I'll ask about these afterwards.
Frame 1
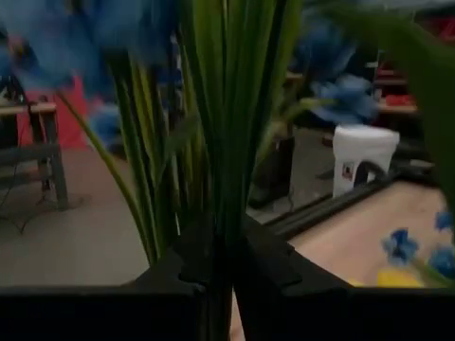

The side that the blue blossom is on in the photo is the right.
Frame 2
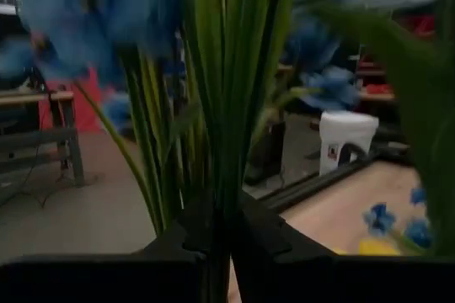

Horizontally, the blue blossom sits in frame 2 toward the right.
